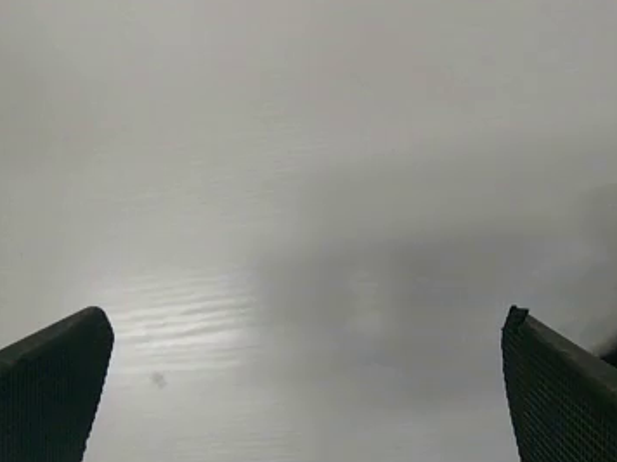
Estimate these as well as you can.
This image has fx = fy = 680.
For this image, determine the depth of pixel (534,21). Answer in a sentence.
The estimated depth of pixel (534,21) from the camera is 362mm.
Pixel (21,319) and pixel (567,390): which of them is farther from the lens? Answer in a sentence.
Looking at pixel (21,319) and pixel (567,390), the one further back is pixel (21,319).
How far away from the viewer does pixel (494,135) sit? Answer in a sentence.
The image puts pixel (494,135) at a depth of 359mm.
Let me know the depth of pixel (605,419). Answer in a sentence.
Looking through the camera, pixel (605,419) is about 94mm away.
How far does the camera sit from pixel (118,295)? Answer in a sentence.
Along the camera's viewing axis, pixel (118,295) is 361mm out.
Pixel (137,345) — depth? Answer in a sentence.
The depth at pixel (137,345) is 358mm.
